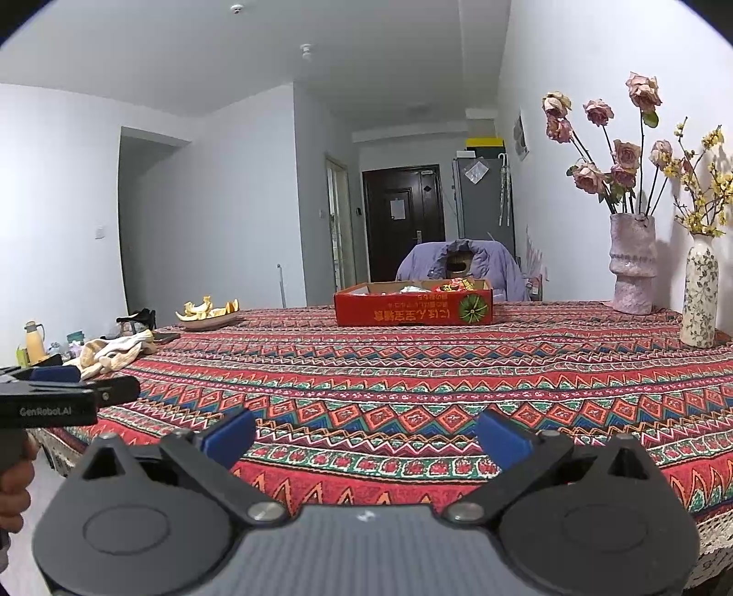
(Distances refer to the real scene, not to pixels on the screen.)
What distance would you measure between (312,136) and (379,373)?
3.548 meters

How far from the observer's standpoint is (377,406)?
34.8 cm

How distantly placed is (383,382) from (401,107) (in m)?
4.317

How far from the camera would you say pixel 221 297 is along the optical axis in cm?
342.4

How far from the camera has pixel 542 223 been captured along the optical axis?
191.0 centimetres

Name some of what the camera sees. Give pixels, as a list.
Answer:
- pale floor (27, 569)

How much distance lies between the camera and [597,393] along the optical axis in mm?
307

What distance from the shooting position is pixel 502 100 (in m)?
2.514

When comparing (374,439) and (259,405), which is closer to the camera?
(374,439)

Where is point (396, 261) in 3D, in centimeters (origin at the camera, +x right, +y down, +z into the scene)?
(42.5, -105.7, 510.4)

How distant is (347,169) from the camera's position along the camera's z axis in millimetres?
4346

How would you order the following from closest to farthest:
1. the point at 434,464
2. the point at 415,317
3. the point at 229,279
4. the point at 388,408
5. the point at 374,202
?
1. the point at 434,464
2. the point at 388,408
3. the point at 415,317
4. the point at 229,279
5. the point at 374,202

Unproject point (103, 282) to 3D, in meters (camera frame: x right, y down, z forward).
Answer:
(-2.269, -0.416, 2.248)

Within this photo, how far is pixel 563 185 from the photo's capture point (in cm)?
139.3

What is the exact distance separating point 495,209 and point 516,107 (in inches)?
42.62

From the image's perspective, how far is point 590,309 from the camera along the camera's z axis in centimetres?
71.2

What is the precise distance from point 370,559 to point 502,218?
3.401m

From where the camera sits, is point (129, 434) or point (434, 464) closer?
point (434, 464)
